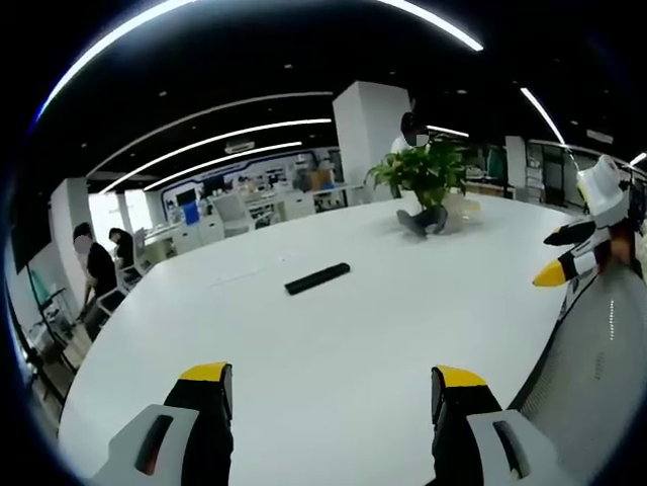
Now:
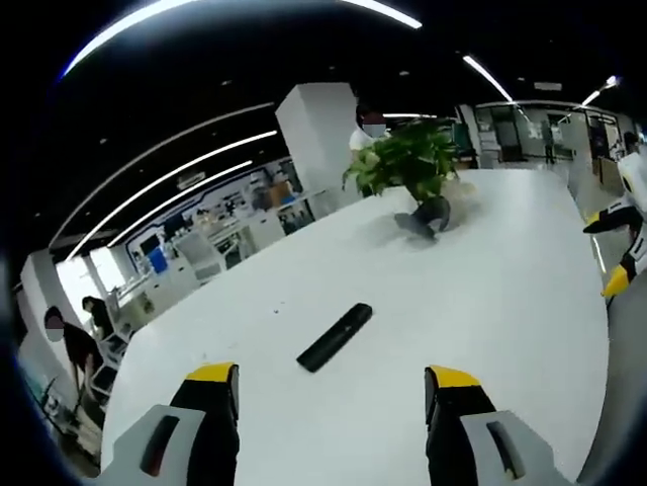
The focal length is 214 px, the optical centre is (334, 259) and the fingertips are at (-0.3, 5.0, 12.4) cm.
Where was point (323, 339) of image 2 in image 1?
[308, 278]
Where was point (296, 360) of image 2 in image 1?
[284, 286]
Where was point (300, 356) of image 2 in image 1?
[288, 284]
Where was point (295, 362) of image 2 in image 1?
[283, 287]
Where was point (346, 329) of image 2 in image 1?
[326, 275]
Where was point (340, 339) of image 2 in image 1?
[319, 279]
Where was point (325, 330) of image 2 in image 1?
[311, 273]
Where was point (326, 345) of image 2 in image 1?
[308, 281]
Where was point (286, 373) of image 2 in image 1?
[273, 293]
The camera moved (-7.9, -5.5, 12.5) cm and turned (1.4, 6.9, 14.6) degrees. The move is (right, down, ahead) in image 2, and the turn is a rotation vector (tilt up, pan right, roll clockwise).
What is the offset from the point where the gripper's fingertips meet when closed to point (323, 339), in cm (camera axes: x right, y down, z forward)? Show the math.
Match in image 1: (308, 278)
Lens distortion: too large to triangulate
Depth by eye ~ 32.1 cm
Right of the camera ~ -1.7 cm
Down from the camera ~ 12.7 cm
Offset = (right, down, depth) - fingertips = (-1.7, 12.7, 32.1) - (-0.3, 5.0, 12.4) = (-1.4, 7.7, 19.7) cm
Would closing now pinch that exact spot? no
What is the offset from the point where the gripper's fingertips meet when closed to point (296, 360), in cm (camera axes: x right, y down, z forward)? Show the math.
Match in image 1: (284, 286)
Lens distortion: too large to triangulate
Depth by eye ~ 29.7 cm
Right of the camera ~ -5.7 cm
Down from the camera ~ 15.5 cm
Offset = (right, down, depth) - fingertips = (-5.7, 15.5, 29.7) - (-0.3, 5.0, 12.4) = (-5.4, 10.5, 17.3) cm
Would closing now pinch that exact spot? no
